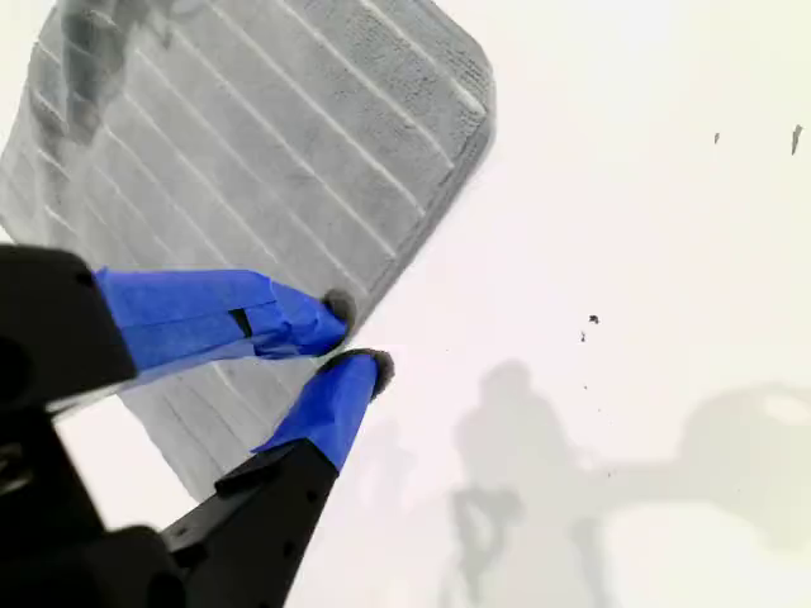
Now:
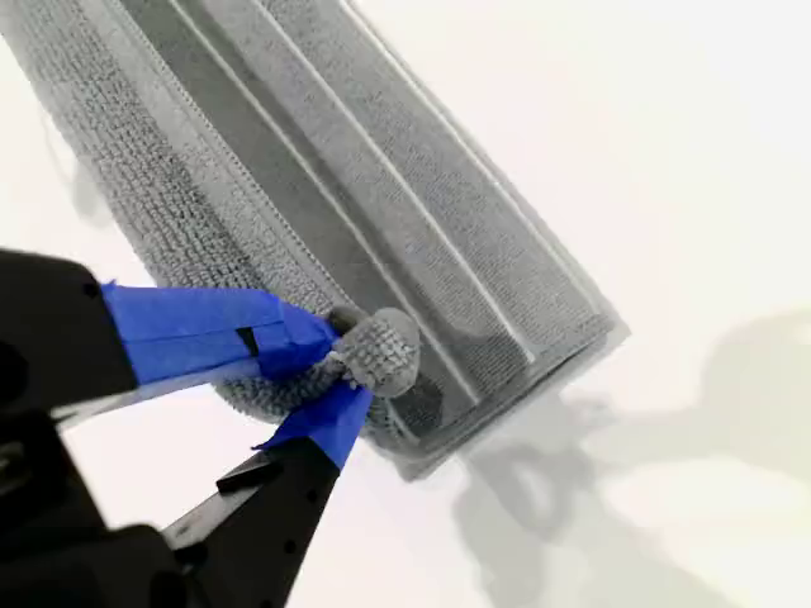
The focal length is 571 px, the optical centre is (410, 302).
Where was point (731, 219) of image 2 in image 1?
[442, 349]
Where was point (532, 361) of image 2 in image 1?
hidden
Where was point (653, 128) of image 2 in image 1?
[406, 283]
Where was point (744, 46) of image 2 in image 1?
[454, 246]
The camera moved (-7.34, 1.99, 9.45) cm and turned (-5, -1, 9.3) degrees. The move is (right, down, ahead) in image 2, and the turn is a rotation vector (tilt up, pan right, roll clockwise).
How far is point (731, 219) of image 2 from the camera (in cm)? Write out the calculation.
Match in image 1: (442, 349)
Lens distortion: small
Corrected for the turn = (442, 349) rotated by (5, 1, -9.3) degrees = (455, 293)
Disparity in x = 455 - 731 = -276 px
Pixels from centre = 455 - 410 = 45 px
Depth = (focal length × move right - pixels from centre × move ahead) / disparity = (571 × (-7.34) - 45 × 9.45) / (-276) = (-4191.14 - 425.25) / (-276) = -4616.39 / (-276) = 16.7 cm
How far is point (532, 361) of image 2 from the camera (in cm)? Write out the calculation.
Match in image 1: hidden, so can't triangulate
Depth ≈ 19.0 cm
